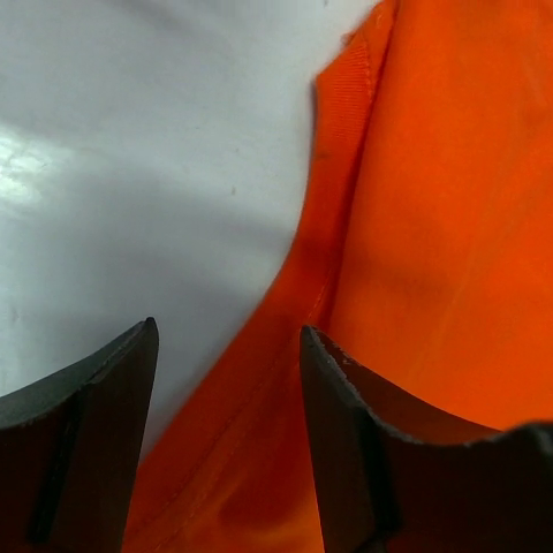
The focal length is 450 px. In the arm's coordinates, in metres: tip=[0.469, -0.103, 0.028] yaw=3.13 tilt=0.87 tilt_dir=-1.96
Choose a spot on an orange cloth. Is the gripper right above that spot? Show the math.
Orange cloth: pixel (452, 256)
Going straight down, the gripper lands at: (214, 326)
Gap right in the image ≈ 0.087 m
Gap up in the image ≈ 0.026 m
Image right, in the arm's axes = (cos(yaw), sin(yaw)) = (cos(3.13), sin(3.13)) = (-1.000, 0.012)
Image up, in the arm's axes = (-sin(yaw), cos(yaw)) = (-0.012, -1.000)
Move = gap right × image right + gap up × image up = 0.087 × (-1.000, 0.012) + 0.026 × (-0.012, -1.000) = (-0.087, -0.025) m
Target = tip + move = (0.469, -0.103) + (-0.087, -0.025) = (0.382, -0.128) m
Length of the move = √((-0.087)² + (-0.025)²) = 0.091 m
Lined up (within 0.02 m)? 0.091 ≥ 0.02, so no
